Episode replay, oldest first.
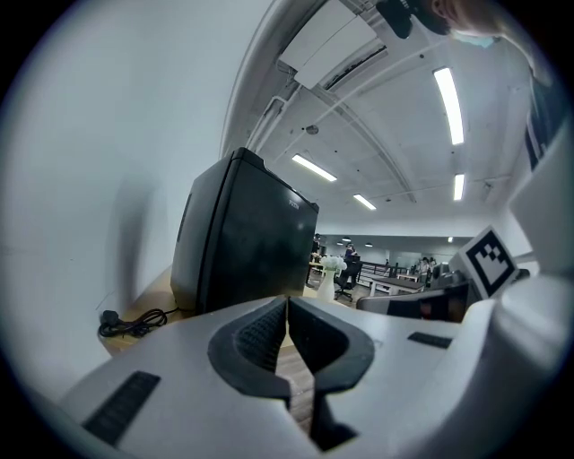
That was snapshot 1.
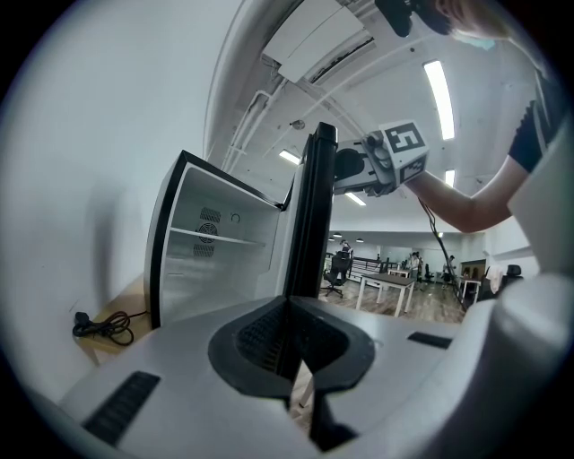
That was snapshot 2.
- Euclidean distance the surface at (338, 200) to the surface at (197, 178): 5.618 m
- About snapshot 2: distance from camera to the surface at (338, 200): 5.298 m
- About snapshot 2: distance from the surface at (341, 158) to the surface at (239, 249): 0.557 m
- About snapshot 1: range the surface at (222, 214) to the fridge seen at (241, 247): 0.084 m
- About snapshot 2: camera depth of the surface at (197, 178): 0.320 m
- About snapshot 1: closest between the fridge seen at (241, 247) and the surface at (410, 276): the fridge seen at (241, 247)
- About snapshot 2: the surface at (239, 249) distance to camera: 0.621 m
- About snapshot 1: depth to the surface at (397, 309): 0.098 m
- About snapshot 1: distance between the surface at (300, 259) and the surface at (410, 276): 6.108 m
